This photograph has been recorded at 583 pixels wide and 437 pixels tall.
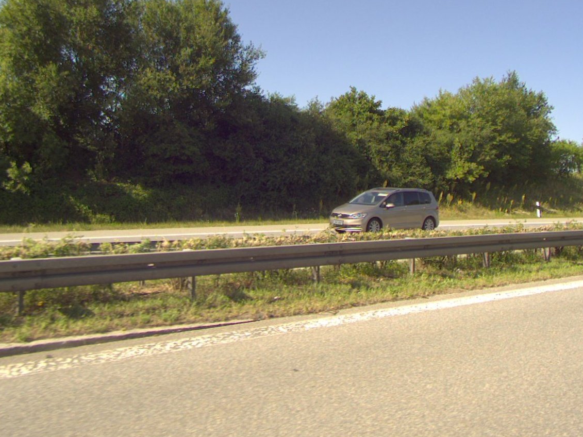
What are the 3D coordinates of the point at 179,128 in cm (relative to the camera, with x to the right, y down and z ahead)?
(-521, -404, 2300)

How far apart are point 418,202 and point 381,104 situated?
18375 mm

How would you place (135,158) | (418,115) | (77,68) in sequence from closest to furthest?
(77,68) → (135,158) → (418,115)

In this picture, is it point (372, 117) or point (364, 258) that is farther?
point (372, 117)

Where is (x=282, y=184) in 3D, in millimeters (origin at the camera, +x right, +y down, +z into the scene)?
(-540, -1715, 26688)

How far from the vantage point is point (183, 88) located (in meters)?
22.6

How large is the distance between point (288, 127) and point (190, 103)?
5.47 m

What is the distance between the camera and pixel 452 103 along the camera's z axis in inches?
1514

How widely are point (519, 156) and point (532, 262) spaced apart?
3399cm

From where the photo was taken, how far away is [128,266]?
548 cm

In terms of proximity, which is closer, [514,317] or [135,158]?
[514,317]

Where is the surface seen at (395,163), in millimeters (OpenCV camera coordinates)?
(6641, -3456, 33528)

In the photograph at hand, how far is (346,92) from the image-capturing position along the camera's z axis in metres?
35.6

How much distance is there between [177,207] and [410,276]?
16.8 m

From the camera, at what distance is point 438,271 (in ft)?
28.5

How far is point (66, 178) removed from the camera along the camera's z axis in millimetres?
21639

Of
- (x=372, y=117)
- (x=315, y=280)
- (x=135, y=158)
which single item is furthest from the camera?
(x=372, y=117)

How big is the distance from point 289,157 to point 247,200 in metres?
3.13

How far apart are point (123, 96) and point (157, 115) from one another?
7.75 feet

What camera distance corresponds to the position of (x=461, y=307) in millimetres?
6476

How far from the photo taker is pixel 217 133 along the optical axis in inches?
1026

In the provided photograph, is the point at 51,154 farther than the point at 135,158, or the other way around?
the point at 135,158

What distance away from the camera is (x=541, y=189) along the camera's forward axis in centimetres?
4421
